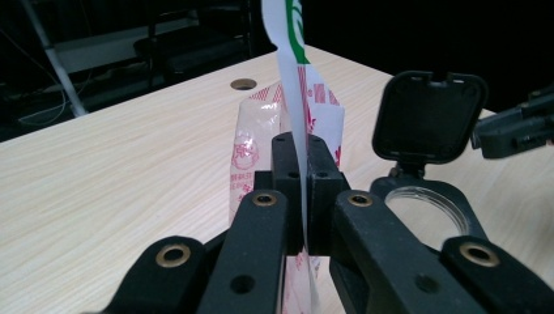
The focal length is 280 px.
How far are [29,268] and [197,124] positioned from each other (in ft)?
0.830

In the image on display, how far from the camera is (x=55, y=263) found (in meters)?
0.259

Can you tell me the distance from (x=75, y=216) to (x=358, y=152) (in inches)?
13.54

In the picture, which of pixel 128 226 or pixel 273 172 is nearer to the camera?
pixel 273 172

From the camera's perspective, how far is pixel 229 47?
125.5 centimetres

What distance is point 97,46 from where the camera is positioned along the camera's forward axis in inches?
55.72

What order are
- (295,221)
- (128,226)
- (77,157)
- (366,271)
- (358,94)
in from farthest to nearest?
(358,94) → (77,157) → (128,226) → (295,221) → (366,271)

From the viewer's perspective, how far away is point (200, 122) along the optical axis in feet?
1.431

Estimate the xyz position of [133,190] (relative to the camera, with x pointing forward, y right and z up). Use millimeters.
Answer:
(328, -166, -38)

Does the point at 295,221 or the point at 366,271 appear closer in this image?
the point at 366,271

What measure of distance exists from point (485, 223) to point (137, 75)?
206.2cm

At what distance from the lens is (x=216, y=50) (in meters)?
1.213

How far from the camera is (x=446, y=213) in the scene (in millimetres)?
219

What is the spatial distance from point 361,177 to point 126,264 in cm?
27.0

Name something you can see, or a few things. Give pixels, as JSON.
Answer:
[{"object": "thin pouch wall", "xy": [290, 79]}]

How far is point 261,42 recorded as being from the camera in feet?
4.260

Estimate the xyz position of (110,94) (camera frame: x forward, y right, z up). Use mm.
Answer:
(1711, -1011, 378)

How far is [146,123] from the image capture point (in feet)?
1.410
